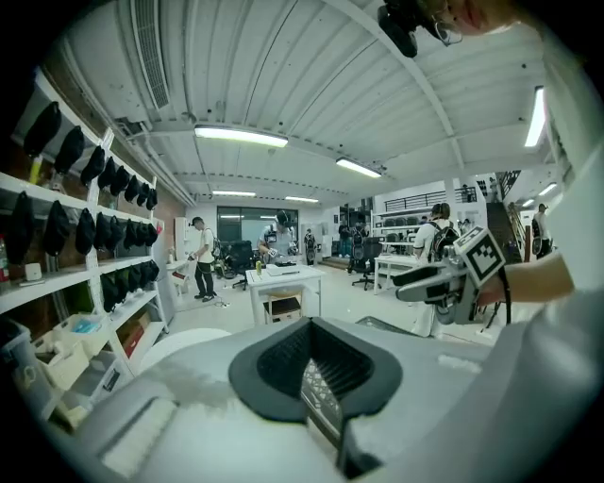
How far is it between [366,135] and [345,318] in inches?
112.02

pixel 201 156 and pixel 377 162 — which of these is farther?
pixel 377 162

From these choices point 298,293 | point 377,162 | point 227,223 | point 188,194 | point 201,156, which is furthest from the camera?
point 227,223

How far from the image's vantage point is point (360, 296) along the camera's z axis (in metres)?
2.53

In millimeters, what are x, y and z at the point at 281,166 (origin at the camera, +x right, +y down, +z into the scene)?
(-536, -1802, 2936)

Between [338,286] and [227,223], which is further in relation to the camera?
[227,223]

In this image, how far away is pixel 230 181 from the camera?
3201 mm

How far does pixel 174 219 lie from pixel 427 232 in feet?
16.60

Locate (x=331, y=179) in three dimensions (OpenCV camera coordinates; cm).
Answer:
(72.8, -184.8, 369.6)

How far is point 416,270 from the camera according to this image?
24.9 centimetres

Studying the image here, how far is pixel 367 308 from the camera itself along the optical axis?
2.07 meters

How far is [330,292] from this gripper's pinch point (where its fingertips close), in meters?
2.89

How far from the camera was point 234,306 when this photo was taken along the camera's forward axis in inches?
87.02

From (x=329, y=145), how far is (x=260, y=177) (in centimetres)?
202.7

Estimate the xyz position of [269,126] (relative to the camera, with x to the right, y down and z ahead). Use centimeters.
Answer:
(-53.6, -177.7, 171.2)

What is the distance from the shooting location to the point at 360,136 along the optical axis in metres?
1.88

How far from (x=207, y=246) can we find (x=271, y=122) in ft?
7.50

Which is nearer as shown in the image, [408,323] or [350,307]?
[408,323]

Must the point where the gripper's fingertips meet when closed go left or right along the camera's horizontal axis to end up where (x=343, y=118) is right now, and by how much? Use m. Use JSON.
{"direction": "right", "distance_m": 0.513}

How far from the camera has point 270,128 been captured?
1.75 m

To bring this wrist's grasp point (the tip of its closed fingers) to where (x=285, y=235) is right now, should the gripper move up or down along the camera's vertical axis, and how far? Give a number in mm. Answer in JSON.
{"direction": "up", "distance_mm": 184}

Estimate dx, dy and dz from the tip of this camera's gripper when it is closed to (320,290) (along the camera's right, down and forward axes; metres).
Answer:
(0.153, 0.424, 1.385)

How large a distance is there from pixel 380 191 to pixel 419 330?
3958 mm

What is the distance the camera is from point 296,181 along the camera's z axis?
382.1 cm

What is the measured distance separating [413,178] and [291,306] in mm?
4118

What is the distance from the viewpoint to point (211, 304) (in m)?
2.21

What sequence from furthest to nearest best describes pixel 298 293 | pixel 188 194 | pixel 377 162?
pixel 188 194 > pixel 377 162 > pixel 298 293
